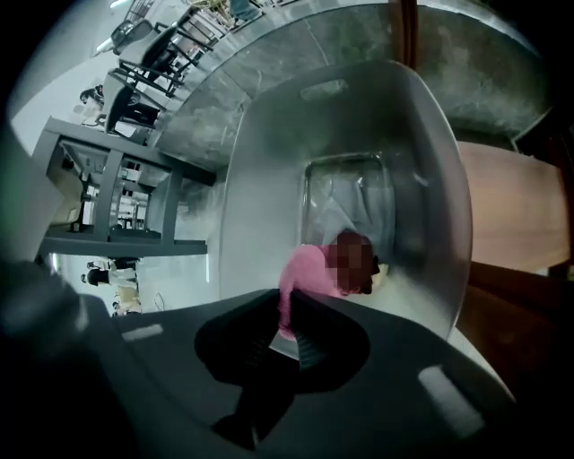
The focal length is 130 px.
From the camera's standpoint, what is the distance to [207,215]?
0.610m

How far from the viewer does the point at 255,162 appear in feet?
0.733

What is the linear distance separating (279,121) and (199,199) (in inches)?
25.54

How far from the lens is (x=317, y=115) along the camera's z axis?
219 mm

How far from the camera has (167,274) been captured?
898 millimetres

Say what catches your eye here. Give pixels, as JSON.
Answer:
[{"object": "pink towel", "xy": [309, 273]}, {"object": "grey basket", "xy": [270, 180]}]

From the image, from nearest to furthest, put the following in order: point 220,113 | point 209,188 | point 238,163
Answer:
point 238,163 < point 220,113 < point 209,188

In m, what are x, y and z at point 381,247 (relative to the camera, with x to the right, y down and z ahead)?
(0.212, 0.056, 0.269)

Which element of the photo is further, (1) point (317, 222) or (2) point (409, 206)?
(1) point (317, 222)

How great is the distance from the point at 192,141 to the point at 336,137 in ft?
1.518

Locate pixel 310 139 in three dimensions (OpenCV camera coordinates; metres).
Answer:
(0.054, -0.201, 0.293)

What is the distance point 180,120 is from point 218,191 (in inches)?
13.75

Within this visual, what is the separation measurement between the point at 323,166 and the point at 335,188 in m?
0.084

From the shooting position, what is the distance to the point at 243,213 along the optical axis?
21.4cm

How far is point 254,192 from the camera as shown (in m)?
0.230

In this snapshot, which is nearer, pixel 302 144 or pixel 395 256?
pixel 395 256

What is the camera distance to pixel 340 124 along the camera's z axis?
232 mm

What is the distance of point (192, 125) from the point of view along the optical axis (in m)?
0.298
